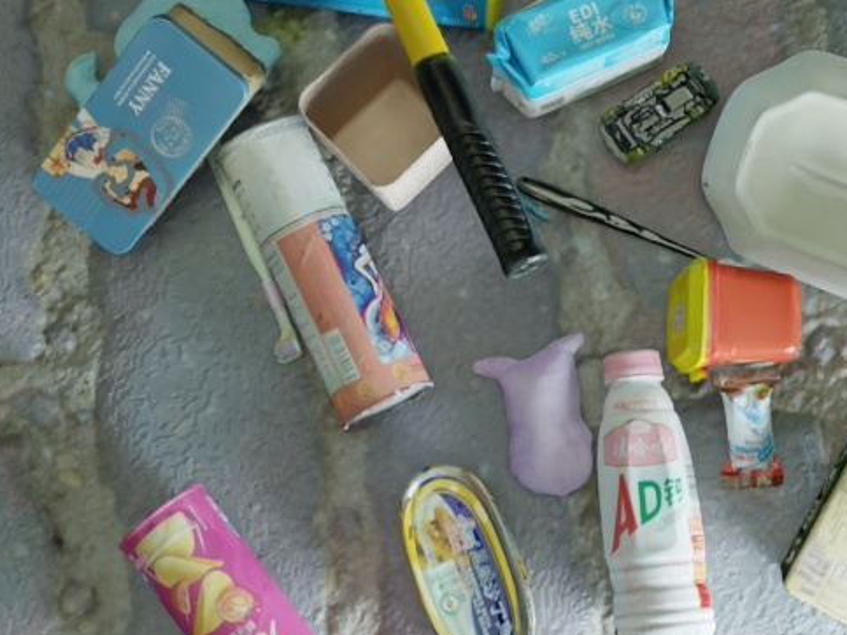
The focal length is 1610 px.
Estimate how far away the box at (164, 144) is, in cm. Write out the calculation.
Opposite edges: (228, 25), (67, 220)
Real span across the view ≈ 17.4 cm
Apparent span = √((228 - 67)² + (220 - 25)²) = 253 px
Depth = focal length · real span / apparent span = 1610 · 17.4 / 253 = 110.7 cm
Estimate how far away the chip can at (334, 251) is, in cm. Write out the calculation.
Opposite edges: (243, 131), (377, 413)
Real span across the view ≈ 21.9 cm
Apparent span = √((377 - 243)² + (413 - 131)²) = 312 px
Depth = focal length · real span / apparent span = 1610 · 21.9 / 312 = 113.0 cm
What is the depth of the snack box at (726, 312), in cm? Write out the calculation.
Opposite edges: (667, 319), (801, 319)
Real span across the view ≈ 9.3 cm
Apparent span = 801 - 667 = 134 px
Depth = focal length · real span / apparent span = 1610 · 9.3 / 134 = 111.7 cm
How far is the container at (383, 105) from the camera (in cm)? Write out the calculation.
Opposite edges: (334, 61), (440, 173)
Real span across the view ≈ 10.8 cm
Apparent span = √((440 - 334)² + (173 - 61)²) = 154 px
Depth = focal length · real span / apparent span = 1610 · 10.8 / 154 = 112.9 cm
